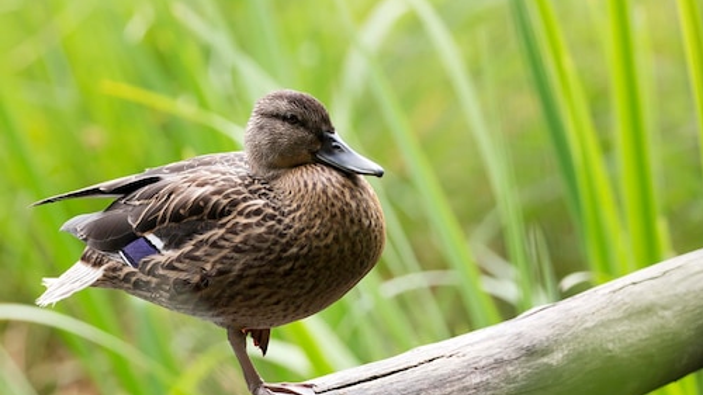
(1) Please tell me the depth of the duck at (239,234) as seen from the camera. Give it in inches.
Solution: 45.0
